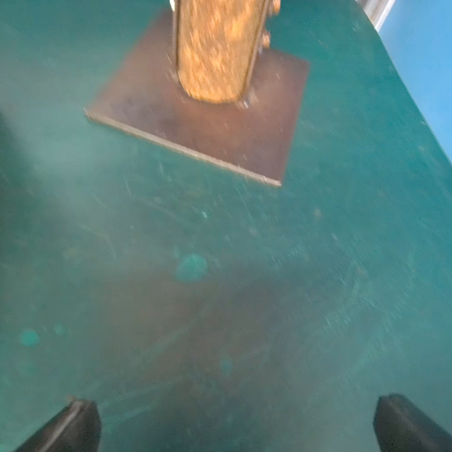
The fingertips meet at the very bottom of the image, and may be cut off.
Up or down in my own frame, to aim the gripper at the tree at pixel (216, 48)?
up
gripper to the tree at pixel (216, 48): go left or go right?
left
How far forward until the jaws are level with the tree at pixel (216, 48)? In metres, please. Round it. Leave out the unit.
0.19
